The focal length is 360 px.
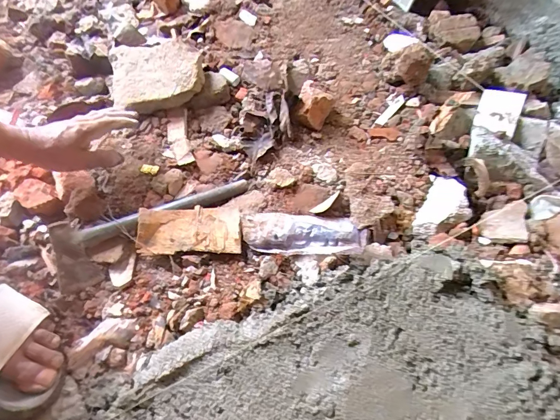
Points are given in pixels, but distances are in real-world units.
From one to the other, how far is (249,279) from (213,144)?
9.30 inches

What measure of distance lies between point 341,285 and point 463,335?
14.8cm

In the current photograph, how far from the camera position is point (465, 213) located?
0.515m

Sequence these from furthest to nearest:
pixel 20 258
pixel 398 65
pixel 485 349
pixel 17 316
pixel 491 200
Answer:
1. pixel 398 65
2. pixel 491 200
3. pixel 20 258
4. pixel 17 316
5. pixel 485 349

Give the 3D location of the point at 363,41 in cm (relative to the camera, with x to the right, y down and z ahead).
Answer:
(17.1, -34.7, 73.8)

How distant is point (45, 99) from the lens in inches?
25.14

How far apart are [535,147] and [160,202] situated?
0.627m

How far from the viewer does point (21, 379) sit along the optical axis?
1.371 feet

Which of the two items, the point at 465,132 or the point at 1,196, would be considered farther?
the point at 465,132

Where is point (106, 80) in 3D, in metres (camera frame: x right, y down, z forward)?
(-0.319, -0.239, 0.660)

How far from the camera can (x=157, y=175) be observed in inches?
21.89

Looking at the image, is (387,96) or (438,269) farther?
(387,96)

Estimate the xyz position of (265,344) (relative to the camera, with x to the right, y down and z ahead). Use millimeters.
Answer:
(-17, 156, 416)

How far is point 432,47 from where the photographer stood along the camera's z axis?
725 millimetres

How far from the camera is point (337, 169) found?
560 mm

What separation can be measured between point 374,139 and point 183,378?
458 millimetres

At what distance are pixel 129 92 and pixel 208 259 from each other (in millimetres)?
315

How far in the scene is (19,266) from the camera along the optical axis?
0.503 m

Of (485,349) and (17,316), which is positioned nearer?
(485,349)

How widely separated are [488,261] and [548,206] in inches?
6.29

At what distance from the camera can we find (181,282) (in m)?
0.488

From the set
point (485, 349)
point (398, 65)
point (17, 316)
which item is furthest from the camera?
point (398, 65)

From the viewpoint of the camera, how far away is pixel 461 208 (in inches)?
20.18
